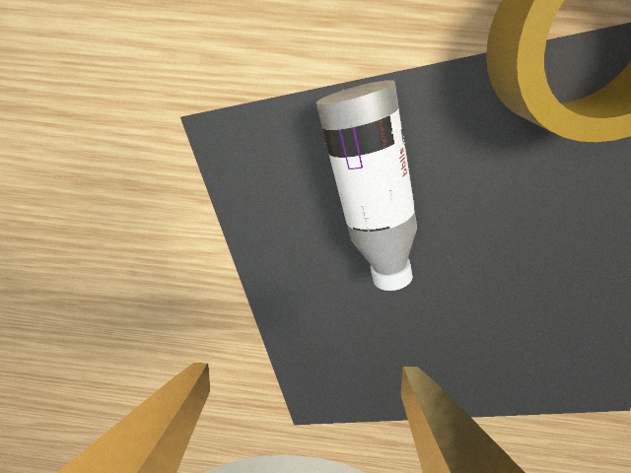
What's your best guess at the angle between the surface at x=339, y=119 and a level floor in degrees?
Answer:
27 degrees
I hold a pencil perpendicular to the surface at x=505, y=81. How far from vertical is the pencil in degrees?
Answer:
90 degrees
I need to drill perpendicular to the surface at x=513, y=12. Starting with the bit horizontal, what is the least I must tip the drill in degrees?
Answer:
0 degrees
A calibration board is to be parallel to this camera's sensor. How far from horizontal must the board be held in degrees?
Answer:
30 degrees
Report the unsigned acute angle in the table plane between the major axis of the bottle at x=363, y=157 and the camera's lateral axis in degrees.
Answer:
75 degrees
